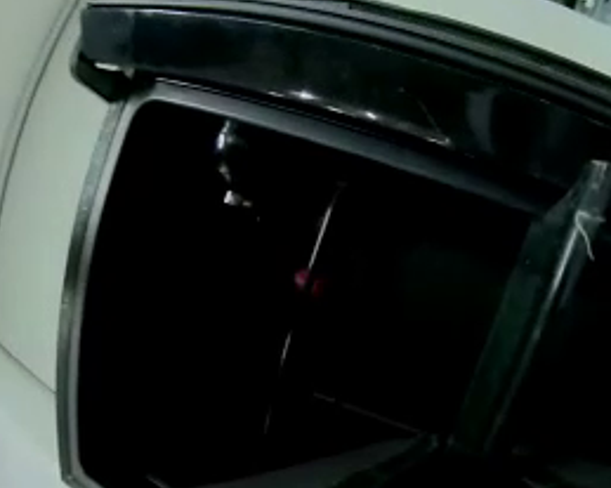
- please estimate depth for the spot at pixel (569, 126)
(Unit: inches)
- approx. 4.7in
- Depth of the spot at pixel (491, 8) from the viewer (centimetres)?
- approx. 79.5cm
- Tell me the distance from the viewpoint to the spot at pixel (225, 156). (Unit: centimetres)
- approx. 28.6cm
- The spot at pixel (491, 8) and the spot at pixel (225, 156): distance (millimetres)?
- approx. 939mm
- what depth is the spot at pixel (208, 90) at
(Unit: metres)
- approx. 0.243m
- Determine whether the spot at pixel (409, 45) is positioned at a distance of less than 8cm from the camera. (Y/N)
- N
